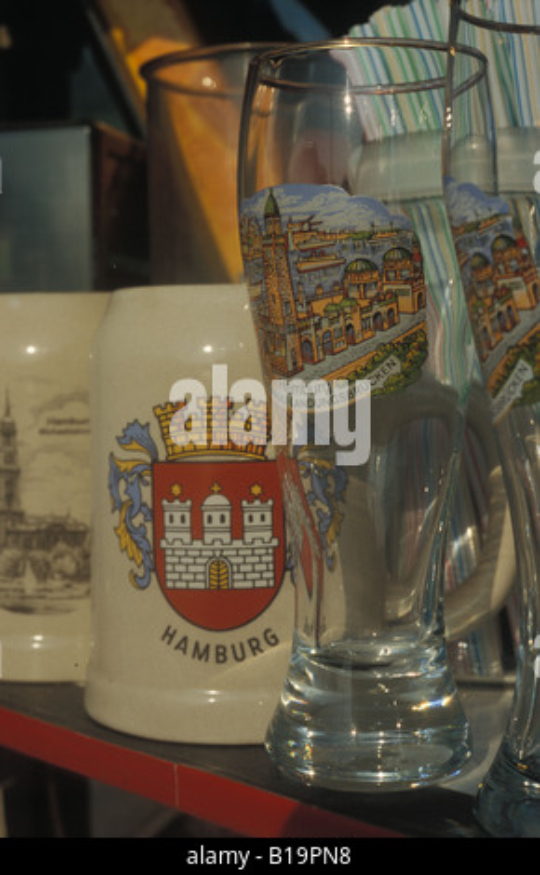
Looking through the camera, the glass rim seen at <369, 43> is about 51 centimeters away.
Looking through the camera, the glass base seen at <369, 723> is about 51 centimeters away.
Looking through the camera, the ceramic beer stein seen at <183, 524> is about 56 centimeters away.
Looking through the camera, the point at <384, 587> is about 51 centimeters away.
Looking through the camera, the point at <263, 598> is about 56 centimeters away.
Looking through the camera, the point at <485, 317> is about 45 centimeters away.
